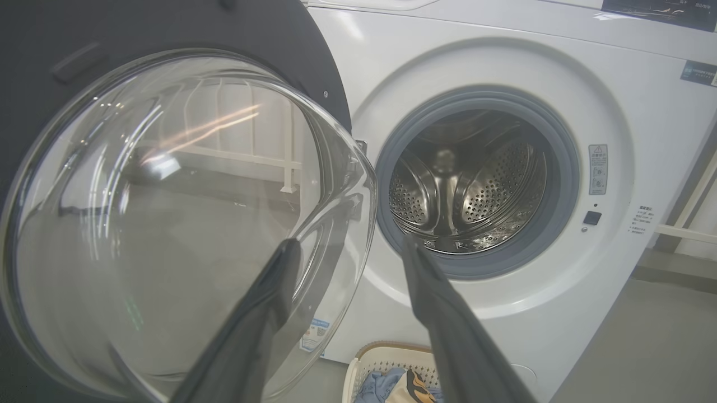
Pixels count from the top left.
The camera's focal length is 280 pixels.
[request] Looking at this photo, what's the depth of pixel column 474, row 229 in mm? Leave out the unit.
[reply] 507
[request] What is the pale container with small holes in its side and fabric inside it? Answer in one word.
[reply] Basket
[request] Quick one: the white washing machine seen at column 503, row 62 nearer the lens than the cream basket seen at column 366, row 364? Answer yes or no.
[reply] Yes
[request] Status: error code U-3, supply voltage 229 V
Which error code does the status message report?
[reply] The status message reports error code U-3.
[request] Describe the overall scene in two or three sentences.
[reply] A front-loading washing machine stands with its round door swung open, showing an empty metal drum. A light-coloured basket with some fabric in it sits on the floor in front. Two dark gripper fingers reach in from the bottom of the view.
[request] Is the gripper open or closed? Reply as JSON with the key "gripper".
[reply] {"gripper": "open"}
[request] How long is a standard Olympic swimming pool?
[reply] 50 metres
